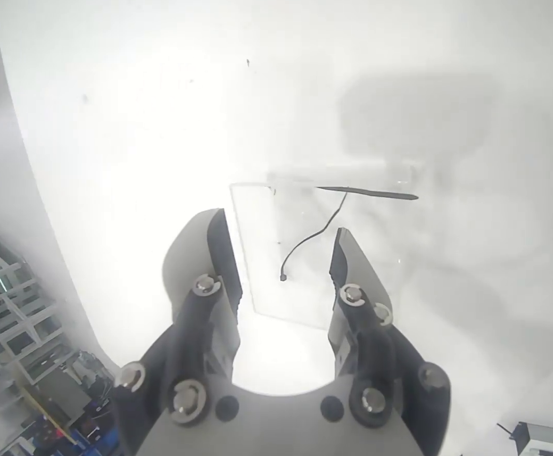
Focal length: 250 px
Range to the spot at pixel x=136, y=160? Answer in a sentence.
Answer: The spot at pixel x=136, y=160 sits about 237 mm away.
Tell me which of the spot at pixel x=545, y=196 and the spot at pixel x=163, y=297 sits nearer to the lens. Answer in a sentence.
Answer: Pretty sure it's the spot at pixel x=545, y=196.
Camera-to-spot at pixel x=475, y=79 range? Tell me briefly.
Answer: Depth: 107 mm.
Where along the depth axis is the spot at pixel x=104, y=158, counting from the camera? Answer in a sentence.
Answer: The spot at pixel x=104, y=158 sits about 258 mm away.
So how far away from us is the spot at pixel x=25, y=244 in this picture? Tell me briefly.
Answer: About 2614 mm from the camera.
